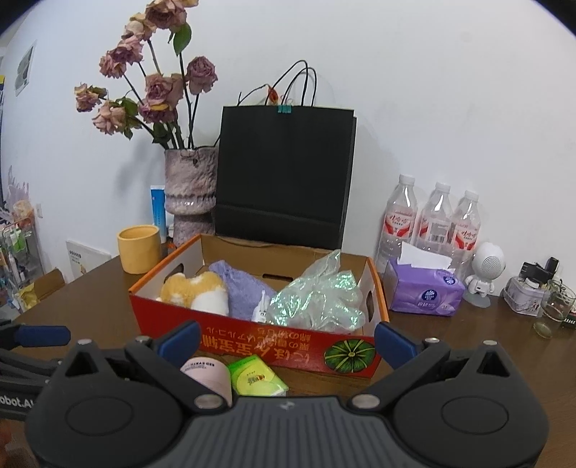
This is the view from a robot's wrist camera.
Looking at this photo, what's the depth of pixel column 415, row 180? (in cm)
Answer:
Roughly 50.1 centimetres
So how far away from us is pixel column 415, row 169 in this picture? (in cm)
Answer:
Roughly 49.3 centimetres
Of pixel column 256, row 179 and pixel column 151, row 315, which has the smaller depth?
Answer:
Pixel column 151, row 315
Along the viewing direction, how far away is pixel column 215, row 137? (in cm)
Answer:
Roughly 59.6 centimetres
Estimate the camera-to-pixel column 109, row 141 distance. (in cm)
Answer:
Roughly 70.5 centimetres
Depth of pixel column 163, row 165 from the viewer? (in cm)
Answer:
Roughly 67.2 centimetres
